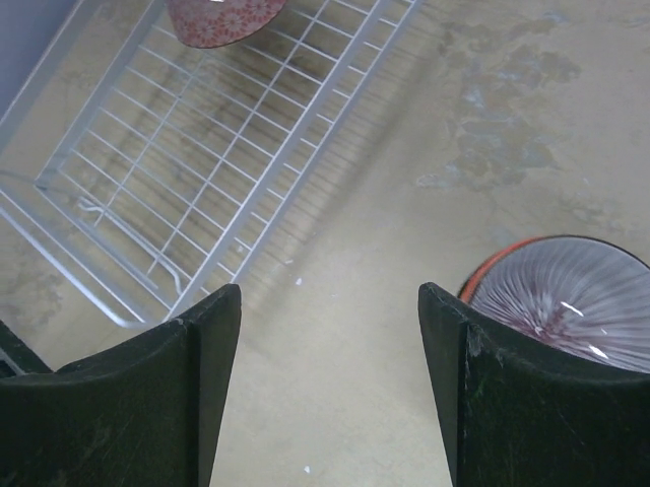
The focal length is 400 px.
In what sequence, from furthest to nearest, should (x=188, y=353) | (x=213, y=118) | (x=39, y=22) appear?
(x=39, y=22) > (x=213, y=118) > (x=188, y=353)

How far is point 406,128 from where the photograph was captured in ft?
1.239

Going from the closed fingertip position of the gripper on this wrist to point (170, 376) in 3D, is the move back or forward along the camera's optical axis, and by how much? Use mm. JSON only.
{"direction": "back", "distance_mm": 65}

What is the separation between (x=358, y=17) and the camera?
0.412m

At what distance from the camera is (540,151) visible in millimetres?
342

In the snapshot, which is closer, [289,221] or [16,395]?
[16,395]

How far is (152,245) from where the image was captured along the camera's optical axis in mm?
428

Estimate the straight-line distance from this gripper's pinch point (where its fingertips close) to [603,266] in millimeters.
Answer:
164

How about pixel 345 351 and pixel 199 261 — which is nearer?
pixel 345 351

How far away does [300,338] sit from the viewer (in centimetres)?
36.8

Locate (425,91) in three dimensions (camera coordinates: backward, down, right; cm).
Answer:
(-37.9, -15.0, 8.9)

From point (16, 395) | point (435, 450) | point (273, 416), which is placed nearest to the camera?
point (16, 395)

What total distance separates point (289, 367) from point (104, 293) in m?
0.229

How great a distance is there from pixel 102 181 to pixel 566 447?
0.517 m

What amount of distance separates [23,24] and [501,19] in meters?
0.592

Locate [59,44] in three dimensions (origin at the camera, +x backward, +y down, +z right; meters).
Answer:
(-0.523, -0.272, -0.362)

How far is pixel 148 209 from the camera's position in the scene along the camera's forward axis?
0.438 m

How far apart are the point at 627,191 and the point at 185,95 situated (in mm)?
447

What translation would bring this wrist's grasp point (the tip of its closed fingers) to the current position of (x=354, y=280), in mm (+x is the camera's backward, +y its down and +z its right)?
(-215, 13, 22)

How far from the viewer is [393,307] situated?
1.152ft

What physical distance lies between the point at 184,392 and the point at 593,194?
35.1cm

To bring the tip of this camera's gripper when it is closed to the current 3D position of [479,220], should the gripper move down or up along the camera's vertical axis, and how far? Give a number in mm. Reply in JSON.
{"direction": "up", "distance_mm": 40}

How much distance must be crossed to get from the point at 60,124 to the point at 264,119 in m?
0.282

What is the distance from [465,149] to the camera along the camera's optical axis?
1.180 feet

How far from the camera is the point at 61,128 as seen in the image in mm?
495

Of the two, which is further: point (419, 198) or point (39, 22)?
point (39, 22)

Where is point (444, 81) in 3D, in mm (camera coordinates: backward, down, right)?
(-376, -159, 107)
